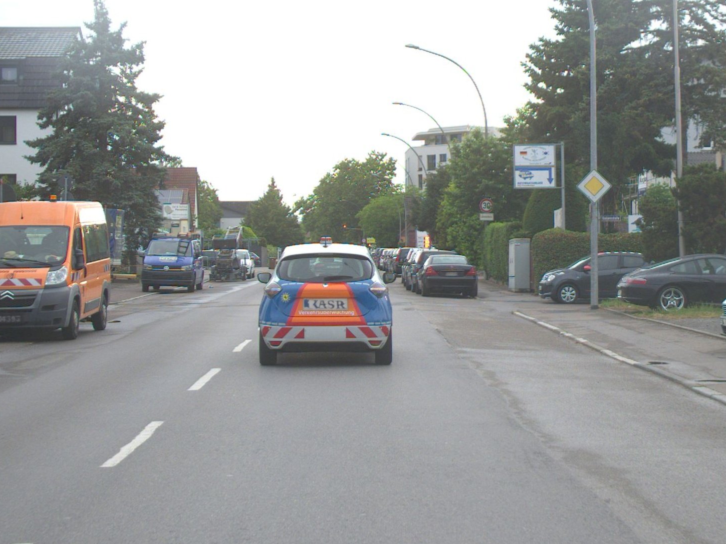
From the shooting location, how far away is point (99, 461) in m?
12.3

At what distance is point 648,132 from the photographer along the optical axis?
5340 cm

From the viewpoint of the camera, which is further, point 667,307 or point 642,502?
point 667,307

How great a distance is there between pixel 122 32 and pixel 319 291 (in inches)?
2154

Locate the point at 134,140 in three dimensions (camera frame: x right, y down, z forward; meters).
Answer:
(-9.80, -5.58, 73.62)

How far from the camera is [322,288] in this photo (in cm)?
2097

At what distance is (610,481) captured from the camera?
11164mm

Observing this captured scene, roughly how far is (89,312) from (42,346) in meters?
3.05

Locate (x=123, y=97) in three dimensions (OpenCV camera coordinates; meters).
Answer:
(-10.23, -7.40, 73.36)

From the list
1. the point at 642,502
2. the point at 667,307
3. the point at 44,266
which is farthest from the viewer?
the point at 667,307

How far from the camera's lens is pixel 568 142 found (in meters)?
52.1

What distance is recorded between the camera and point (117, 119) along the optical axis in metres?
72.5

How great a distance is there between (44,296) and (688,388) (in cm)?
1396

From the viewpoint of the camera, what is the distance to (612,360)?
2318cm

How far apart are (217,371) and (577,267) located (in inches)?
1124

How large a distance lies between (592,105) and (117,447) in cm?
4796

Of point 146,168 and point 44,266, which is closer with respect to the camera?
point 44,266

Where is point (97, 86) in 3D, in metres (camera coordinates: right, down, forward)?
(-11.29, -7.83, 73.06)

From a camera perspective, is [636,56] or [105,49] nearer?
[636,56]

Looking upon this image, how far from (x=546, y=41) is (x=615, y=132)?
923 centimetres

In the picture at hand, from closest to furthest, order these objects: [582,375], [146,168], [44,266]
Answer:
[582,375]
[44,266]
[146,168]

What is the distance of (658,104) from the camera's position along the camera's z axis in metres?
52.1

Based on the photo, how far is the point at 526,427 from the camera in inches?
569
